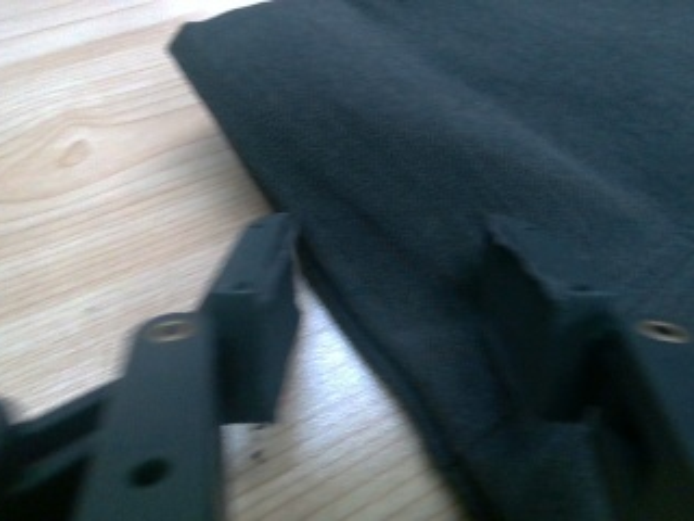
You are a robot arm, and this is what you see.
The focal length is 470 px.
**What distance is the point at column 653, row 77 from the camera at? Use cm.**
About 12.7 cm.

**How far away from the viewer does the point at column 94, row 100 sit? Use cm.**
About 13.7 cm.

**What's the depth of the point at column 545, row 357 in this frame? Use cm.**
About 7.4 cm.

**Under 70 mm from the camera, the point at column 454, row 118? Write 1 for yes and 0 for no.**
0

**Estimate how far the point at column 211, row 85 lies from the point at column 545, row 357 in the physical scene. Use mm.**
About 93 mm.

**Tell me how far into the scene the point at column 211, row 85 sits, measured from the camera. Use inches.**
About 4.4 in.

